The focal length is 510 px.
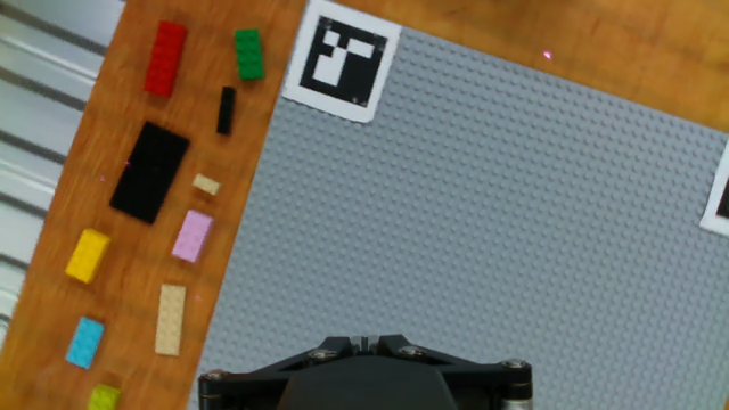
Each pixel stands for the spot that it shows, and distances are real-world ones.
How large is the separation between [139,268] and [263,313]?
3.67 inches

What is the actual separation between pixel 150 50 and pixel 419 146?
7.79 inches

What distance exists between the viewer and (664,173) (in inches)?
14.78

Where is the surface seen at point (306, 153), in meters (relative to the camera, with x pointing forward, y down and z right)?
(0.364, -0.042, -0.044)

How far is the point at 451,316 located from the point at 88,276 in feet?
0.843

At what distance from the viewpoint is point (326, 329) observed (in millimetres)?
372

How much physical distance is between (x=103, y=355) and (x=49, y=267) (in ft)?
0.240

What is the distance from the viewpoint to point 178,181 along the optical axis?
14.30 inches

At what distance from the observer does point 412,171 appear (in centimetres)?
36.7

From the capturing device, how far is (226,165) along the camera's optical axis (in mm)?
364

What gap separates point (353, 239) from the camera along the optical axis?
0.369 metres

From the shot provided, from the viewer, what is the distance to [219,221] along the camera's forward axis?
366mm

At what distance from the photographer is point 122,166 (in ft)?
1.184

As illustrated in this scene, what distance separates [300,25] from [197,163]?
120mm

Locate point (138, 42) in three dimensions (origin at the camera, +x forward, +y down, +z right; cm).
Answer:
(35.6, -11.7, -15.9)

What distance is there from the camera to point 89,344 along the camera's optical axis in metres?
0.365

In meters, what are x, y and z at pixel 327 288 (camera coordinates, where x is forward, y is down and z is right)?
(0.371, 0.055, -0.030)

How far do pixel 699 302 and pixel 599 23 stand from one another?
217 millimetres
